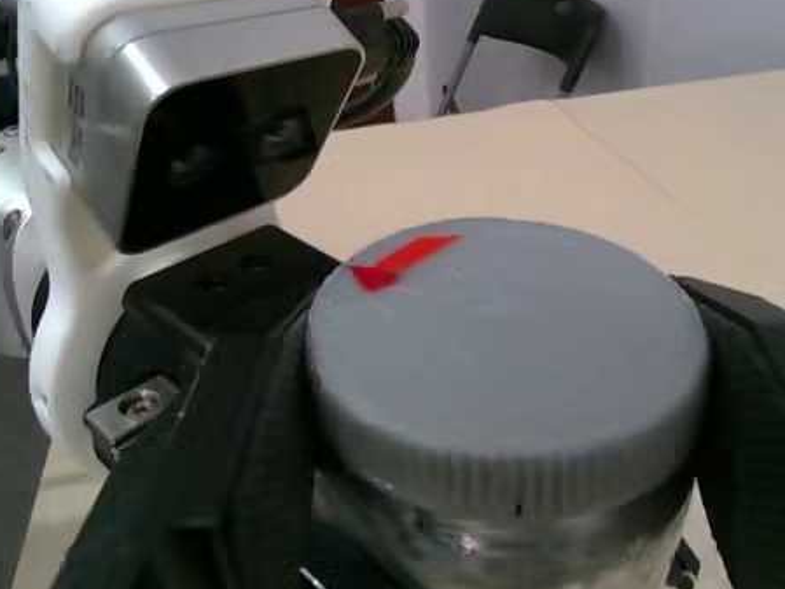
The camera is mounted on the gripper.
1. What's the camera's distance to the round grey lid?
Roughly 0.08 meters from the viewpoint.
2. Determine the physical width of the round grey lid.
About 0.05 meters across.
